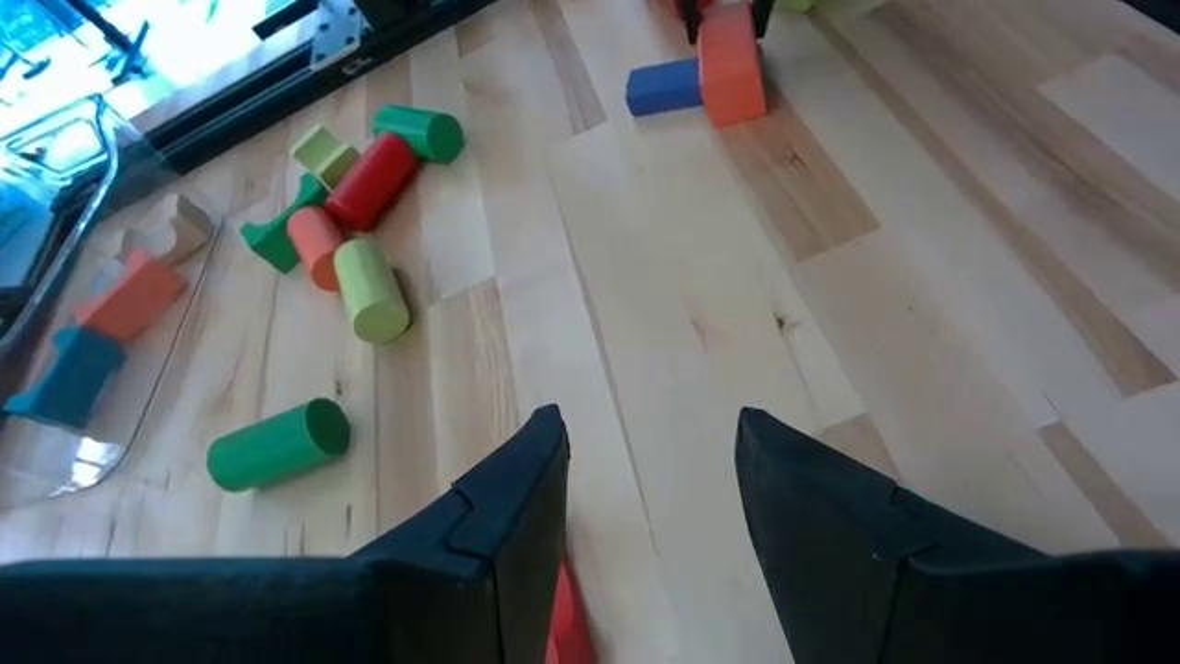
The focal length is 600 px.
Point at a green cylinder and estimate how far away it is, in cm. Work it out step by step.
Pixel: (297, 441)
Endpoints: (266, 418), (290, 476)
Apparent size = sqrt((290 - 266)**2 + (476 - 418)**2) = 63 px
Real size ~ 3.0 cm
Distance from the camera = focal length * real size / apparent size = 600 * 3.0 / 63 = 28.6 cm
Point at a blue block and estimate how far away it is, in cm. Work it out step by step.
Pixel: (660, 83)
Endpoints: (659, 65), (667, 111)
Apparent size = sqrt((667 - 659)**2 + (111 - 65)**2) = 47 px
Real size ~ 2.6 cm
Distance from the camera = focal length * real size / apparent size = 600 * 2.6 / 47 = 33.2 cm
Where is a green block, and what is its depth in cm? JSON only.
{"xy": [428, 130], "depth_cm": 37.2}
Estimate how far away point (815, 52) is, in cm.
32.0
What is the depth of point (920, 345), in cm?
22.0
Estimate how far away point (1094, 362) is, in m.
0.20
